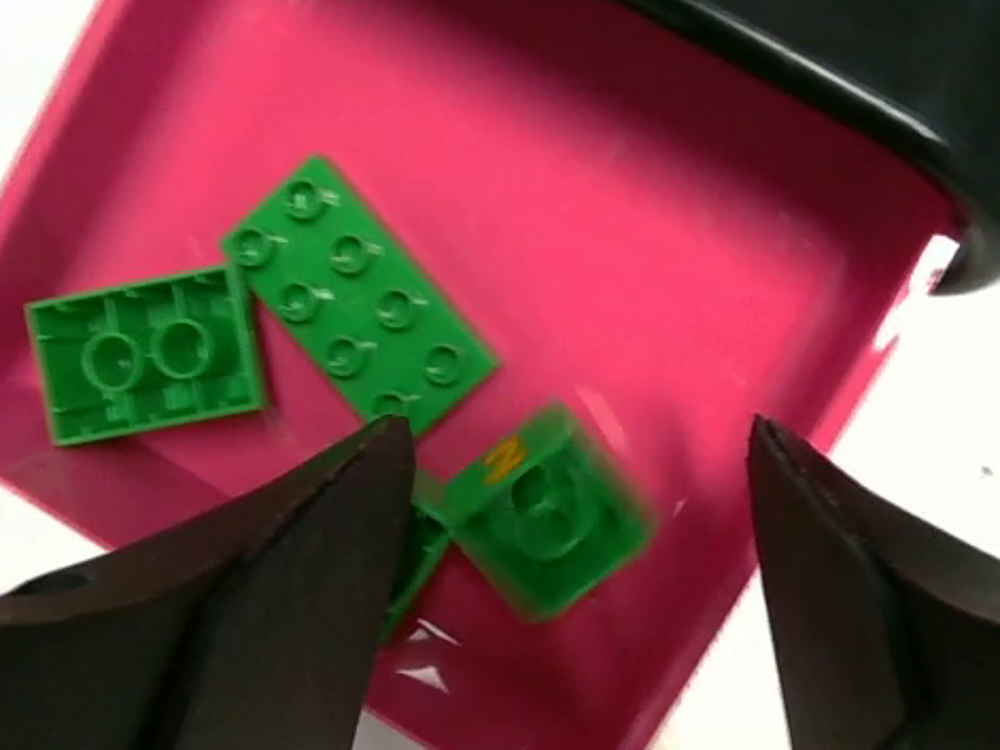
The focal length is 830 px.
The dark green studded plastic brick @ (540,513), when compared with the small green square brick @ (143,355) in the photo, sits on the right.
Vertical direction in the photo, the small green square brick @ (143,355) to the dark green studded plastic brick @ (540,513): down.
